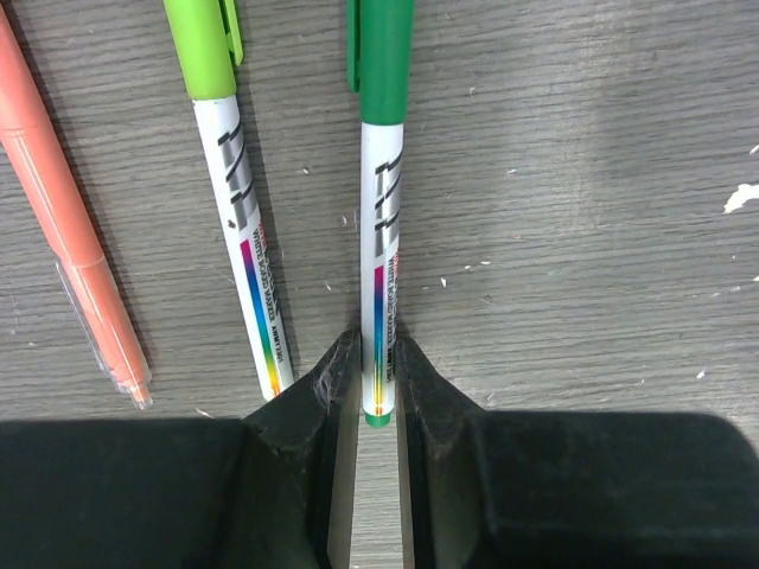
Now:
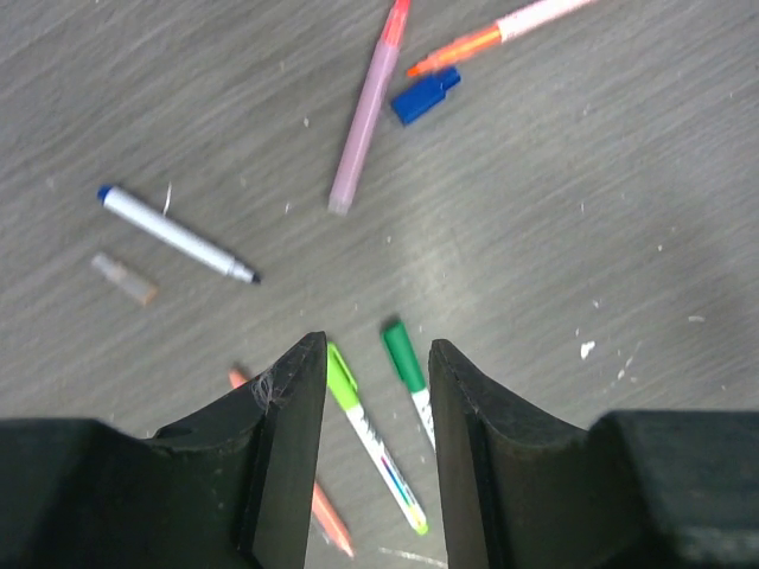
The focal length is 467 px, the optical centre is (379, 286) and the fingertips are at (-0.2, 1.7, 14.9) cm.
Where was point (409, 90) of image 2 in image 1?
out of view
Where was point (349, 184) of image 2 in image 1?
out of view
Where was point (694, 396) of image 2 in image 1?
out of view
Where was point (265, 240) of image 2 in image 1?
out of view
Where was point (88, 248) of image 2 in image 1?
out of view
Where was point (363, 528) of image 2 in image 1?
[180, 367]
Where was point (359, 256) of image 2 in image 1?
out of view
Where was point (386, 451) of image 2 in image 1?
[259, 235]
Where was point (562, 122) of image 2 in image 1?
out of view
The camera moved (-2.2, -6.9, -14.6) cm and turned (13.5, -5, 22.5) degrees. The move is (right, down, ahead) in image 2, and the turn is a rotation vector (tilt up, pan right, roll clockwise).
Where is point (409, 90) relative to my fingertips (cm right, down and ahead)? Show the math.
In image 1: out of view, so can't triangulate
Depth by eye ~ 21.2 cm
Right of the camera = (x - centre x) * depth / focal length = (409 - 379) * 21.2 / 467 = 1.4 cm
Down from the camera = (y - centre y) * depth / focal length = (90 - 286) * 21.2 / 467 = -8.9 cm
From the fingertips = (right, down, depth) - fingertips = (1.4, -8.9, 21.2) - (-0.2, 1.7, 14.9) = (1.6, -10.6, 6.3) cm
Between the fingers? no
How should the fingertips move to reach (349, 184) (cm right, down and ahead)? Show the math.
In image 1: out of view, so can't triangulate
Depth by eye ~ 22.4 cm
Right of the camera = (x - centre x) * depth / focal length = (349 - 379) * 22.4 / 467 = -1.4 cm
Down from the camera = (y - centre y) * depth / focal length = (184 - 286) * 22.4 / 467 = -4.9 cm
From the fingertips = (right, down, depth) - fingertips = (-1.4, -4.9, 22.4) - (-0.2, 1.7, 14.9) = (-1.2, -6.6, 7.5) cm
Between the fingers? no
